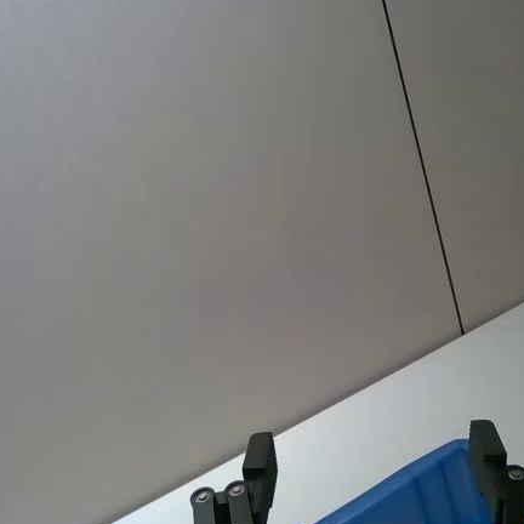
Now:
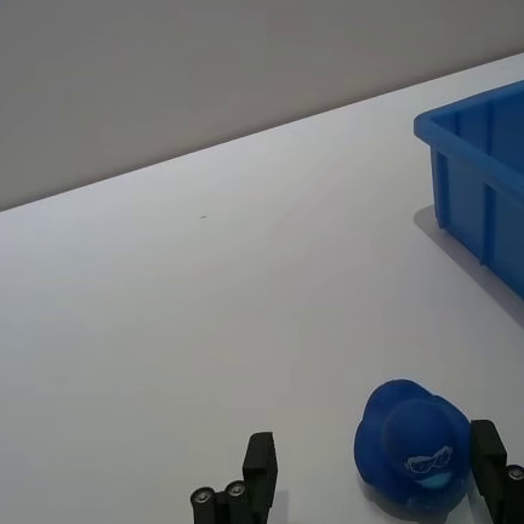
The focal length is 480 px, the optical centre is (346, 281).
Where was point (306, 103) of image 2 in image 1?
[211, 461]
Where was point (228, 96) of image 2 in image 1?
[132, 477]
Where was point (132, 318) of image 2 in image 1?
out of view
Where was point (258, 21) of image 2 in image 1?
[155, 410]
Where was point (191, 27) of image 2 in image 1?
[90, 432]
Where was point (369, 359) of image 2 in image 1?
out of view
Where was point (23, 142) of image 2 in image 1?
out of view
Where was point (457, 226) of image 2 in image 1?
out of view
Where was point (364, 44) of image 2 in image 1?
[259, 398]
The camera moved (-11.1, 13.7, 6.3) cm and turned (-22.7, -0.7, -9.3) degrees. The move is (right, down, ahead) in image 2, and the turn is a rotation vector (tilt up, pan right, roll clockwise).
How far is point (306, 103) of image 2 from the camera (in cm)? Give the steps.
In image 1: (211, 461)
Lens distortion: small
Corrected for the turn = (211, 461) rotated by (22.7, 0.7, 9.3) degrees = (214, 242)
Parallax in y = 242 - 103 = 139 px
Pixels from centre = 242 - 281 = -39 px
Depth = (focal length × move down - pixels from centre × move ahead) / parallax = (480 × 13.7 - (-39) × 6.3) / 139 = (6576 - (-245.7)) / 139 = 6821.7 / 139 = 49.1 cm
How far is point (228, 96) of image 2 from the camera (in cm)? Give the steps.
In image 1: (132, 477)
Lens distortion: small
Corrected for the turn = (132, 477) rotated by (22.7, 0.7, 9.3) degrees = (140, 244)
Parallax in y = 244 - 96 = 148 px
Pixels from centre = 244 - 281 = -37 px
Depth = (focal length × move down - pixels from centre × move ahead) / parallax = (480 × 13.7 - (-37) × 6.3) / 148 = (6576 - (-233.1)) / 148 = 6809.1 / 148 = 46.0 cm
